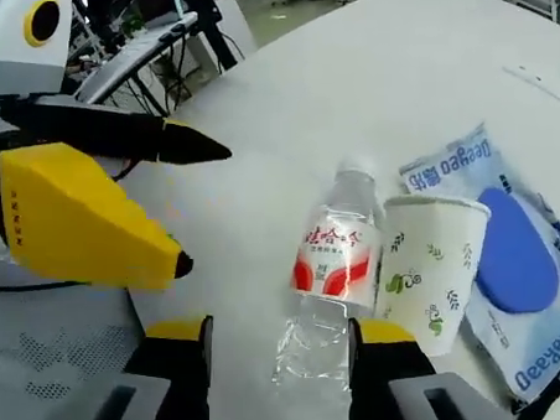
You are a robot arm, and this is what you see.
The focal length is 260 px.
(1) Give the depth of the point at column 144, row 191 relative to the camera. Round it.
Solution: The photo places the point at column 144, row 191 at a depth of 34 centimeters.
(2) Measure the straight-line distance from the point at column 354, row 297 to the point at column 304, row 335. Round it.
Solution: From the point at column 354, row 297 to the point at column 304, row 335 it is 7 centimeters.
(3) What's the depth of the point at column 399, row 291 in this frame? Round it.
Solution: From the viewpoint of this photo, the point at column 399, row 291 is 12 centimeters away.
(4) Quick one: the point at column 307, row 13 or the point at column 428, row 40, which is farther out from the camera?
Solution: Comparing how far the point at column 428, row 40 and the point at column 307, row 13 are from the camera, the farther is the point at column 307, row 13.
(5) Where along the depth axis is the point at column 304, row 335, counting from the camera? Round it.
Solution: Relative to the camera, the point at column 304, row 335 sits at a depth of 18 centimeters.
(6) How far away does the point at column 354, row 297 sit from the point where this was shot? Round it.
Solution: Along the camera's viewing axis, the point at column 354, row 297 is 13 centimeters out.
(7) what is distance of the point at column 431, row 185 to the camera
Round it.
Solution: From the viewpoint of this photo, the point at column 431, row 185 is 19 centimeters away.
